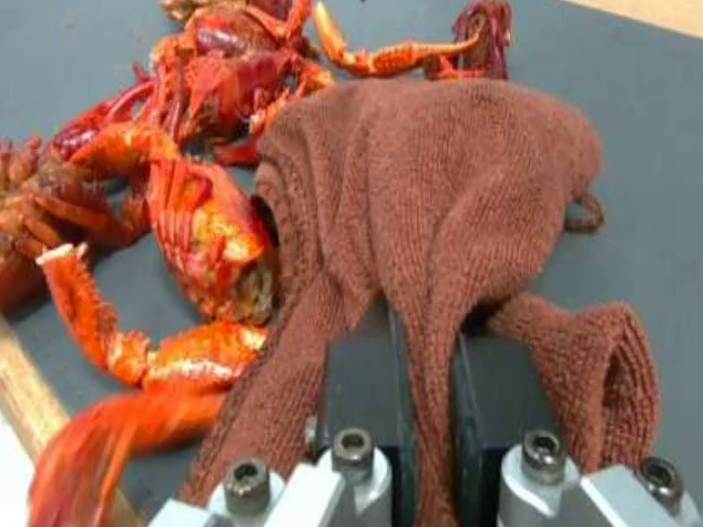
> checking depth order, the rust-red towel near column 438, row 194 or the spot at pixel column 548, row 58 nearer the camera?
the rust-red towel near column 438, row 194
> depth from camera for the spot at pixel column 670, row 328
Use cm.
16.6 cm
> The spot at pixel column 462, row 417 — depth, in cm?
9.6 cm
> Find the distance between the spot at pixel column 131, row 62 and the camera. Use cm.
30.8 cm
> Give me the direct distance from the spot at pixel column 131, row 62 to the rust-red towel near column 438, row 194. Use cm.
23.1 cm
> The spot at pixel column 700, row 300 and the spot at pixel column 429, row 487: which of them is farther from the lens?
the spot at pixel column 700, row 300
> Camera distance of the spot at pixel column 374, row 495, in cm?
8.0 cm
